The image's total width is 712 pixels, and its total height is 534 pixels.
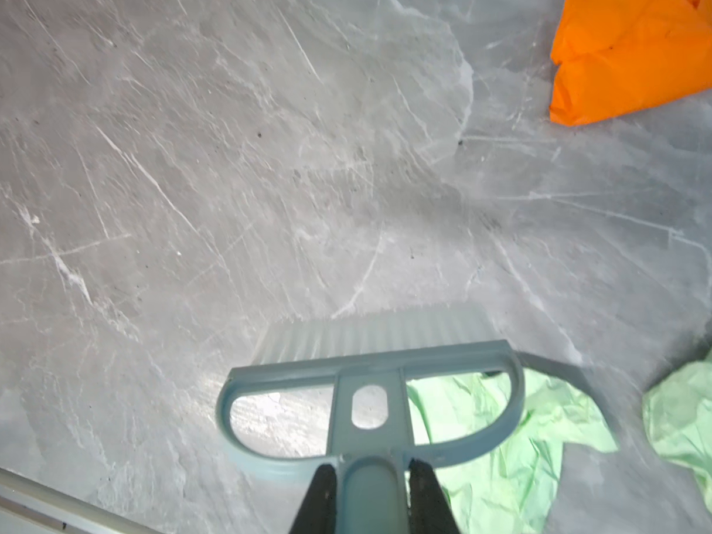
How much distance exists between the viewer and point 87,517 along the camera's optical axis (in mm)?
335

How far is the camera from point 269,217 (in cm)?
30.5

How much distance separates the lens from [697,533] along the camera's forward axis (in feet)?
0.81

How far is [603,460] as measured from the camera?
0.844 ft

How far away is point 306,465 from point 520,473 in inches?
7.96

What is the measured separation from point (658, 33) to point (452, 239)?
171 mm

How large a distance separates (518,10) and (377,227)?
175mm

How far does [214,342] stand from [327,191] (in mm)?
140

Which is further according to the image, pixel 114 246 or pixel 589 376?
pixel 114 246

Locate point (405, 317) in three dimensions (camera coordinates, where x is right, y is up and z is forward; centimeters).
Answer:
(3.6, -3.3, 28.1)

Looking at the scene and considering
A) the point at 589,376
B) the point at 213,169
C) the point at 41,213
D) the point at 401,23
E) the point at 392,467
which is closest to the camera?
the point at 392,467

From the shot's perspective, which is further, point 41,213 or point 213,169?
point 41,213

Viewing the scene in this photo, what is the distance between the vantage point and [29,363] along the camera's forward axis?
34.7 centimetres

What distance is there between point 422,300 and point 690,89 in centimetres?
21.2

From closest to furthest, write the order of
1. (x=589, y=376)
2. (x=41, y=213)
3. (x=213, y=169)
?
(x=589, y=376)
(x=213, y=169)
(x=41, y=213)

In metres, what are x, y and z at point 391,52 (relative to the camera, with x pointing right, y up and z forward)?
(0.027, 0.149, 0.288)

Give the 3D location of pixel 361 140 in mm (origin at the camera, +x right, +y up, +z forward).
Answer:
(5, 88, 292)

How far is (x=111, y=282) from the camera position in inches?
13.07

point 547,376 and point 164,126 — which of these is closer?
point 547,376

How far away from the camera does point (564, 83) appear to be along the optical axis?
254 millimetres

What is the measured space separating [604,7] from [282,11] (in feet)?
0.74

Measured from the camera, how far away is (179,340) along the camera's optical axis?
12.58 inches

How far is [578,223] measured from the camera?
26.1 centimetres
